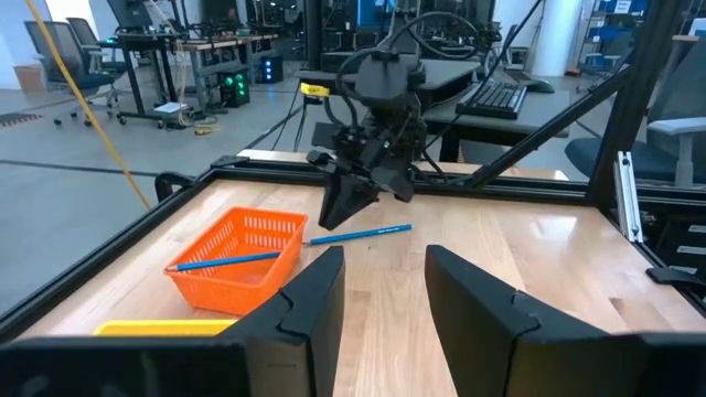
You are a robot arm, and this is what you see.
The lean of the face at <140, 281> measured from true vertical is 90°.
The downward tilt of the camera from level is 28°.
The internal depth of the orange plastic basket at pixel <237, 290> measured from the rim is 55 mm.
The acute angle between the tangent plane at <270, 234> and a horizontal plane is 77°.
